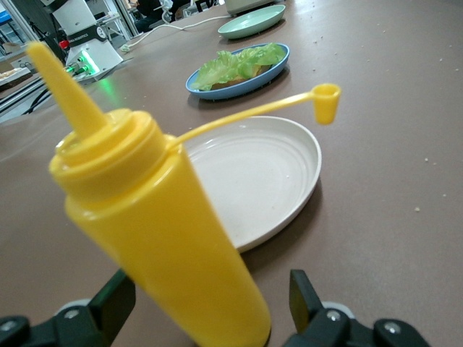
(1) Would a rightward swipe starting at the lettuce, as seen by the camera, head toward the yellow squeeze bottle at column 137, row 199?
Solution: no
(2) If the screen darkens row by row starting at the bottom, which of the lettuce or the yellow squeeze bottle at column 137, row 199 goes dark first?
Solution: the yellow squeeze bottle
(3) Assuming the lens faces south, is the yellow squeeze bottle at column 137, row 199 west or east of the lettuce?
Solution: east
